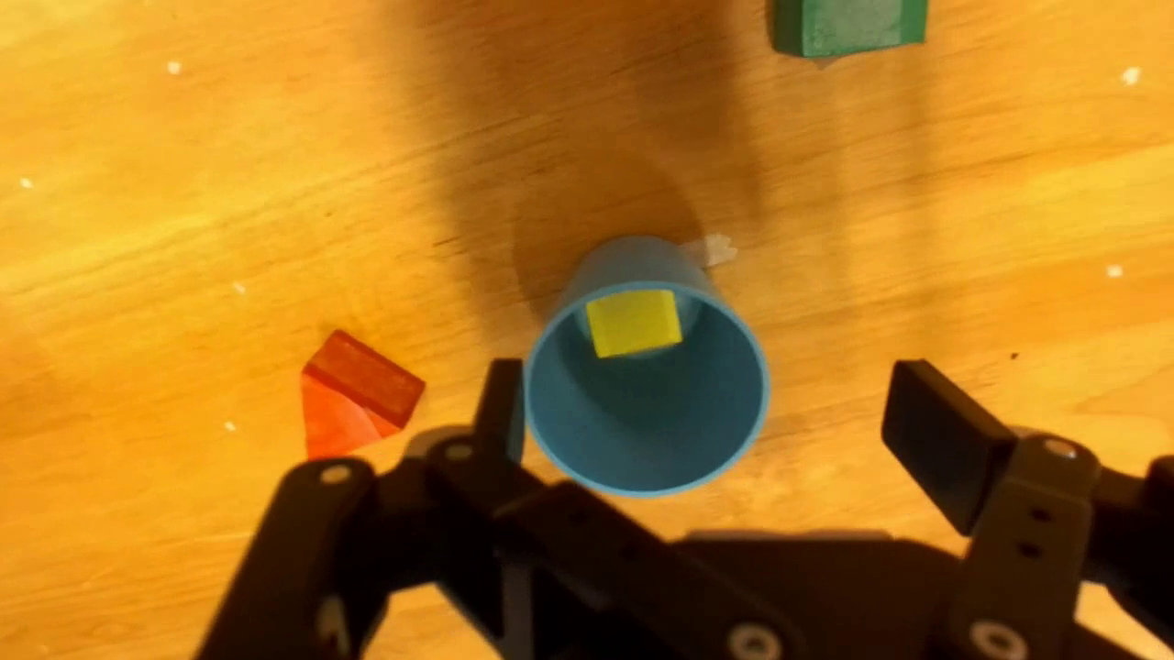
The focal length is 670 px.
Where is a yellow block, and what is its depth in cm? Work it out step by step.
Position in the image: (636, 323)
Edges: (590, 331), (678, 313)
Span in pixels = √((678 − 590)² + (331 − 313)²) = 90 px
Real span ≈ 3.3 cm
Depth = focal length × real span / span in pixels = 670 × 3.3 / 90 = 24.6 cm
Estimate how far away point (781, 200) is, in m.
0.27
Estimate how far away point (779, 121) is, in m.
0.26
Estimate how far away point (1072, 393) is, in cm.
30.4
